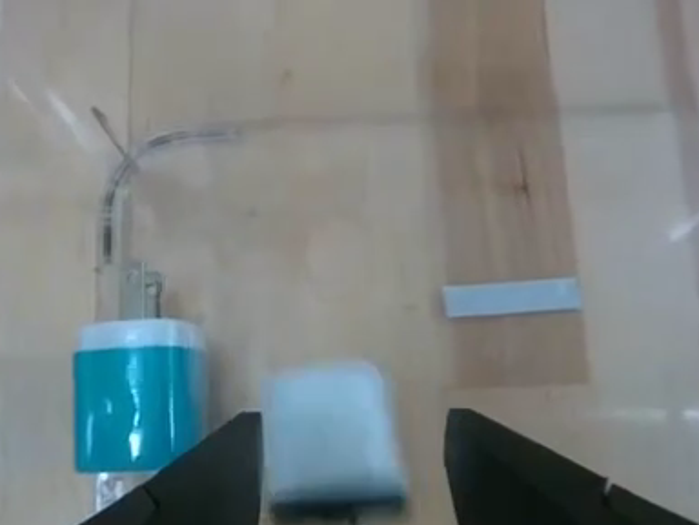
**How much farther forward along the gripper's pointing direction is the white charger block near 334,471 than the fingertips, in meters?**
0.016 meters

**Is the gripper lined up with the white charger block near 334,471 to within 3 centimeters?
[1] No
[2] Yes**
[2]

